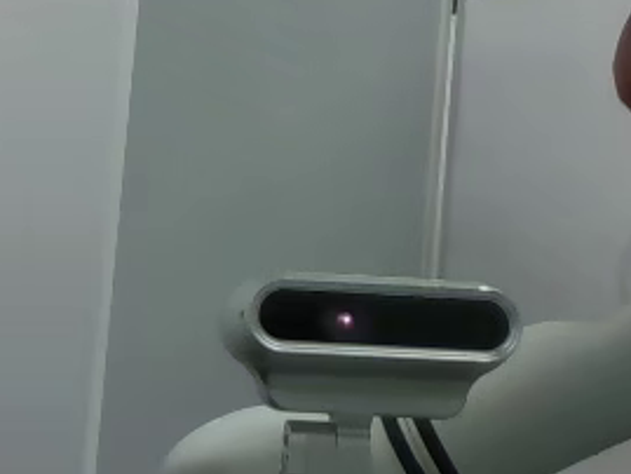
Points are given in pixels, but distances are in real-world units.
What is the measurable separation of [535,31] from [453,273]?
242 mm

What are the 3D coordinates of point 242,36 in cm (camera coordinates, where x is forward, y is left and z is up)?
(142.8, 7.2, 20.0)

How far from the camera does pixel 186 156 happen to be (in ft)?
4.651

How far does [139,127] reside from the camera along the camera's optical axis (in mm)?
1433

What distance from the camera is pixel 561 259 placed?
53.38 inches

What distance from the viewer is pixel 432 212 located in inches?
53.93

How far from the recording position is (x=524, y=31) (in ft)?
4.571

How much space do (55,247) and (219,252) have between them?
0.527 metres

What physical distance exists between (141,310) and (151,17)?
301 mm

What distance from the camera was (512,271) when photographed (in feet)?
4.450

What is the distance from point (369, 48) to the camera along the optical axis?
1.406 metres

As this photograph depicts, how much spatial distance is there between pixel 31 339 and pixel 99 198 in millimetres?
97

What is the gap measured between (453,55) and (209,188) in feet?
0.868

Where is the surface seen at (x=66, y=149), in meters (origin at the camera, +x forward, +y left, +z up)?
(0.877, 0.153, 0.055)

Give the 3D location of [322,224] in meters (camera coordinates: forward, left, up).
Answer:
(1.382, -0.007, 0.012)

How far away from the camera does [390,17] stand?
140.7cm

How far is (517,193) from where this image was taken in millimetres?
1370

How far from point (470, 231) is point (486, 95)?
0.131 m
